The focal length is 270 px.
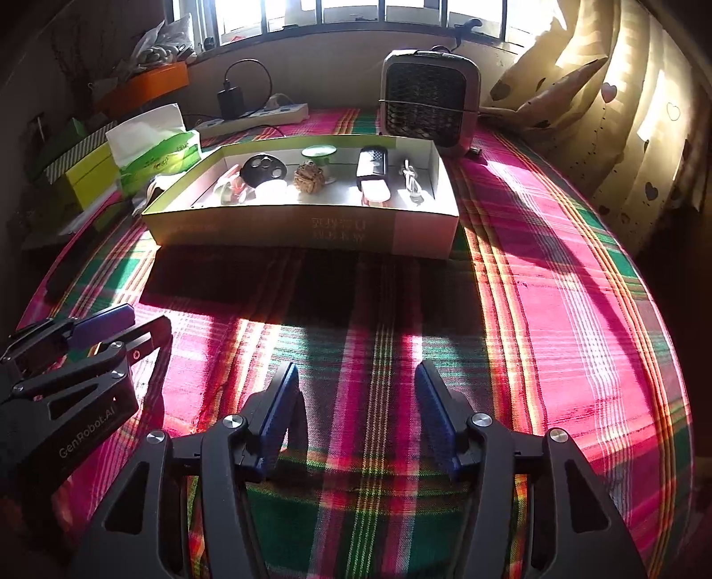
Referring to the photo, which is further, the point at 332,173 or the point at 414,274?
the point at 332,173

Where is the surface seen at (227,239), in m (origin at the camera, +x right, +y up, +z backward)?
(-0.092, 0.043, -0.182)

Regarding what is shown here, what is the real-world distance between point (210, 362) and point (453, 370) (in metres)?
0.13

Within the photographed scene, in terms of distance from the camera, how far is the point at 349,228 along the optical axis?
0.16 metres

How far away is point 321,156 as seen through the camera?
21.9 cm

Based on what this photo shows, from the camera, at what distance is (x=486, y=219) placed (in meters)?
0.21

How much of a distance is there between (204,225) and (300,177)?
0.09m

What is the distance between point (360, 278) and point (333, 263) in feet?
0.07

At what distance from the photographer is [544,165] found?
318 mm

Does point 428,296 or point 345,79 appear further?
point 345,79

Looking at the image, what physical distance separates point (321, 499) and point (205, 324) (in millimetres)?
117

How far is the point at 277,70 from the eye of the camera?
1.515ft

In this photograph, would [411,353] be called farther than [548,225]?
No

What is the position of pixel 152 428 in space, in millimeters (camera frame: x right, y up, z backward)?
(-108, -69, -105)

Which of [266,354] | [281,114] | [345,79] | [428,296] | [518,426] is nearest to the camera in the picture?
[518,426]

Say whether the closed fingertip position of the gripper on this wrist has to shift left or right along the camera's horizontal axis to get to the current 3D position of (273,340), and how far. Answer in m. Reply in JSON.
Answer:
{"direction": "left", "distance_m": 0.044}

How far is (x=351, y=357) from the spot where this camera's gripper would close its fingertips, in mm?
9

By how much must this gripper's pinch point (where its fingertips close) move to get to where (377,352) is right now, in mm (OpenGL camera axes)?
(11, 9, -6)

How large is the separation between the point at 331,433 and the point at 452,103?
31.8 cm

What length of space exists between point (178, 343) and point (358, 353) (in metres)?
0.11

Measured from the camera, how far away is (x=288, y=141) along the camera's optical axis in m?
0.25

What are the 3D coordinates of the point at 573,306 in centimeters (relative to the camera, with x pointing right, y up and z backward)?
(15.5, -0.5, -14.7)

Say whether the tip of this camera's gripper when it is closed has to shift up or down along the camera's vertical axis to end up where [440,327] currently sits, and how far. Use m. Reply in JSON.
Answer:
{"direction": "up", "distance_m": 0.021}

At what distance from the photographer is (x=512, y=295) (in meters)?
0.15

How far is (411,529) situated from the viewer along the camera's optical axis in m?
0.08

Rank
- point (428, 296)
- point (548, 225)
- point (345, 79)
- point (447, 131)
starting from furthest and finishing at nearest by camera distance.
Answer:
point (345, 79) > point (447, 131) > point (548, 225) > point (428, 296)

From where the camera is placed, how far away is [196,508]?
0.08 meters
